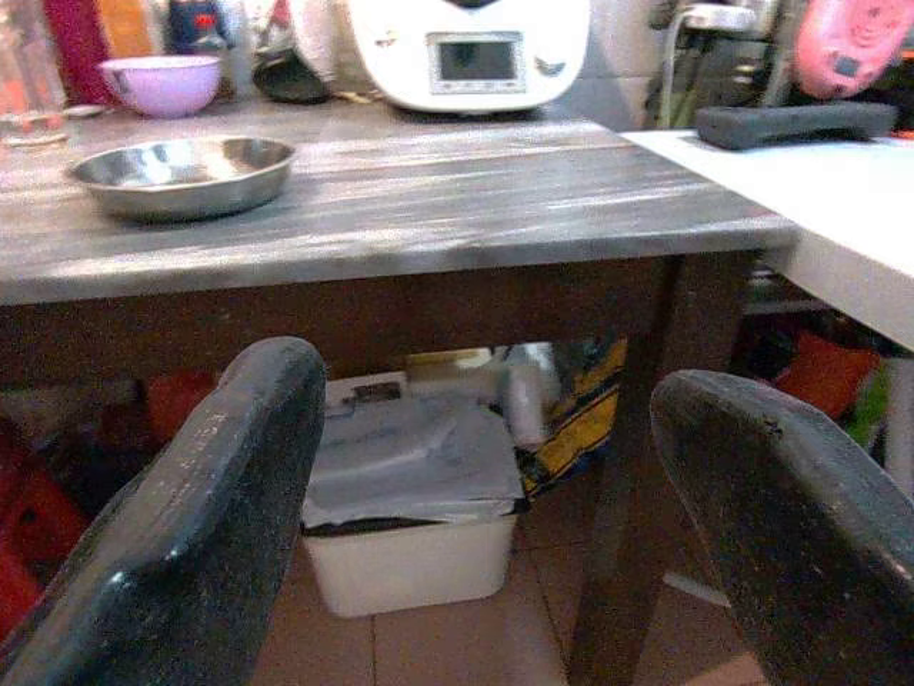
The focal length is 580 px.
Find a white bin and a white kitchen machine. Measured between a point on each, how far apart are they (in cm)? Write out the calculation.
White bin: pixel (392, 570), depth ≈ 91.3 cm
White kitchen machine: pixel (439, 56), depth ≈ 69.3 cm
Difference in the image plane ≈ 71.2 cm
Depth difference = 91.3 − 69.3 = 22.0 cm
Total distance = √(difference in the image plane² + depth difference²) = √(71.2² + 22.0²) = 74.5 cm
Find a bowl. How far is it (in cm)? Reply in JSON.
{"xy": [192, 165], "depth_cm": 46.6}
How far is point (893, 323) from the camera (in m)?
0.35
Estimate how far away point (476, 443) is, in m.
0.91
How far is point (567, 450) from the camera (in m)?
0.97
